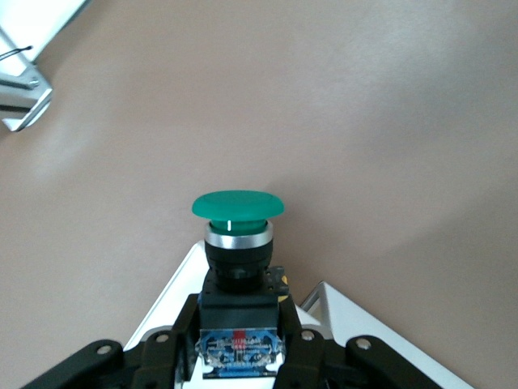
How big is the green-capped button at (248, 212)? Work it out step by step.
Real size ≈ 3.7 cm
Edge pixels: (193, 212), (282, 212)
Apparent size = 282 − 193 = 89 px
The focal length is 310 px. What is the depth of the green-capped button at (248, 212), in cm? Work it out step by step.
Depth = focal length × real size ÷ apparent size = 310 × 3.7 ÷ 89 = 12.9 cm
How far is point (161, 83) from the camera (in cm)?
37.2
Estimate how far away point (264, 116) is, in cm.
36.5
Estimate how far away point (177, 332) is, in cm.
12.1
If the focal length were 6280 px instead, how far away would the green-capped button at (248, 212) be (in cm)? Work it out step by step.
Depth = focal length × real size ÷ apparent size = 6280 × 3.7 ÷ 89 = 261.1 cm
